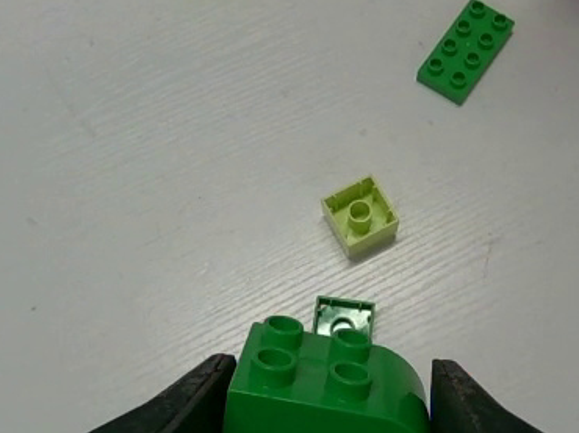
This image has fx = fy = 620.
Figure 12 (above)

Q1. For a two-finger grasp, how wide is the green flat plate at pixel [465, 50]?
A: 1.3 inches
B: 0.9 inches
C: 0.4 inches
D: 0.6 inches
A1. A

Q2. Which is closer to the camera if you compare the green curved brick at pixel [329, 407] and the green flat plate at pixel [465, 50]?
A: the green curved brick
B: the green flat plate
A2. A

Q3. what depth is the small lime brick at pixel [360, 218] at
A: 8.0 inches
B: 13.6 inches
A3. B

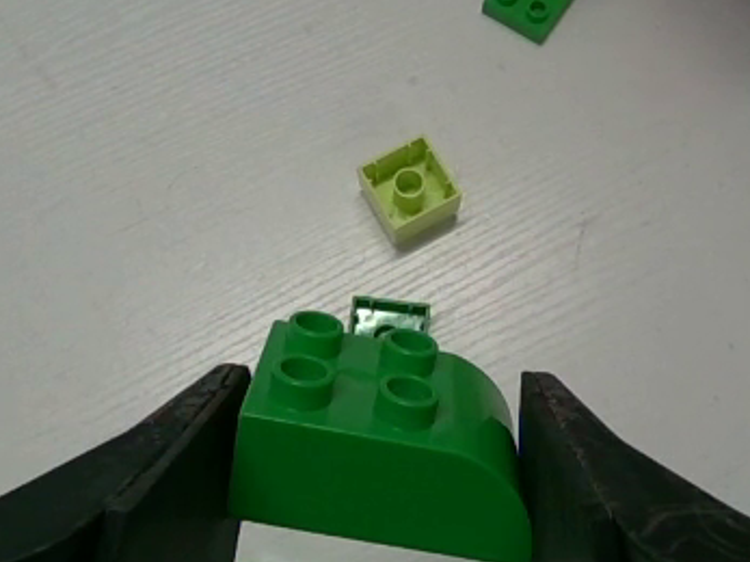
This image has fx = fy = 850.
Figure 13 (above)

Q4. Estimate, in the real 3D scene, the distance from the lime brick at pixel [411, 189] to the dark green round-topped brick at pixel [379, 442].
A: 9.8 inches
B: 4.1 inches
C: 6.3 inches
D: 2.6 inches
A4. A

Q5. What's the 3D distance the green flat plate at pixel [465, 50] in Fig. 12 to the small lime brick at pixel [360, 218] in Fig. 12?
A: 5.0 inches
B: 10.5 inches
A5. A

